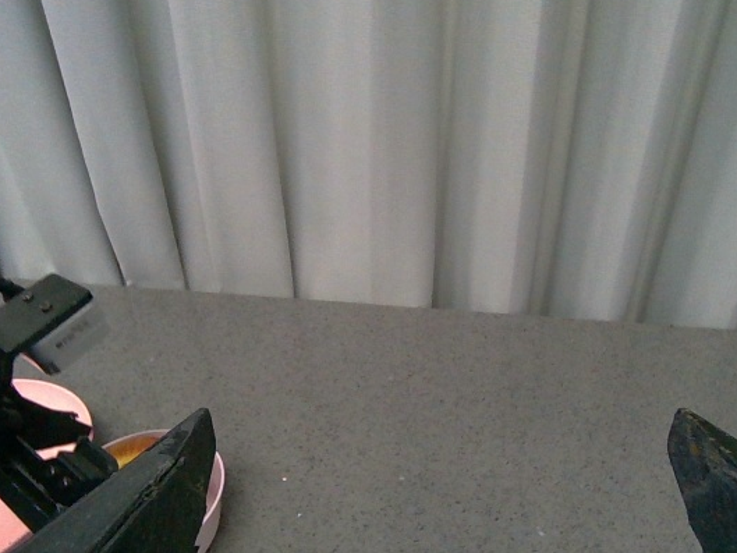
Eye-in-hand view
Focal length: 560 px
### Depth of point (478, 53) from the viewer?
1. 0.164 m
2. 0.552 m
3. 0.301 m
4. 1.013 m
2

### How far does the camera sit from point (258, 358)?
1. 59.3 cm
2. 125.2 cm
1

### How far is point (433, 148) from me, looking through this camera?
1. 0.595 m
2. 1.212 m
1

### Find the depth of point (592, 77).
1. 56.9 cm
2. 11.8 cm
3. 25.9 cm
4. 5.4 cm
1

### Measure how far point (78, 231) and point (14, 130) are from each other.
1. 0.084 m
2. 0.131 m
2

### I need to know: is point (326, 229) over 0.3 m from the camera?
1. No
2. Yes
2

